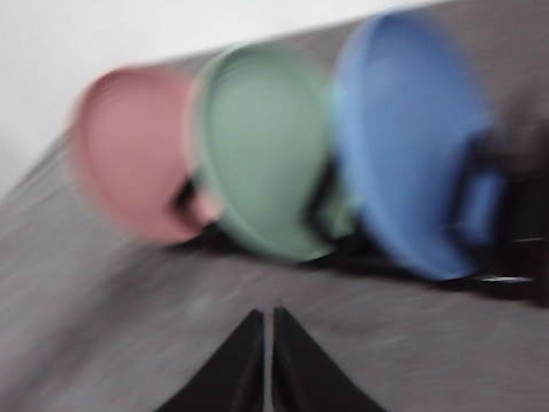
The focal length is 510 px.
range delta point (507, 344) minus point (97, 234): -13.2 inches
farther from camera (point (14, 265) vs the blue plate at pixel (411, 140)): point (14, 265)
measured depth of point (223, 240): 21.3 inches
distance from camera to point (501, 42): 23.1 inches
